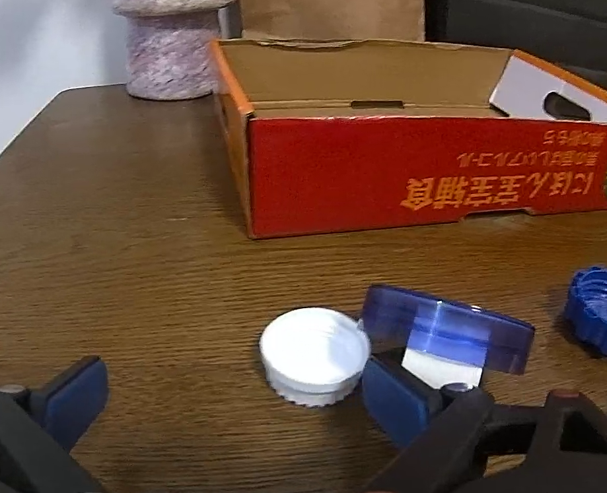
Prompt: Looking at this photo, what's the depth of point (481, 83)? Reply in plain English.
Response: Point (481, 83) lies at roughly 49.3 centimeters from the camera.

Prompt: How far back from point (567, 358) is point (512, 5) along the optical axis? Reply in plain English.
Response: The range offset of point (512, 5) beyond point (567, 358) is 25.9 centimeters.

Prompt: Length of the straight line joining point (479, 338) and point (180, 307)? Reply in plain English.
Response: Going straight from point (479, 338) to point (180, 307) covers 13.5 centimeters.

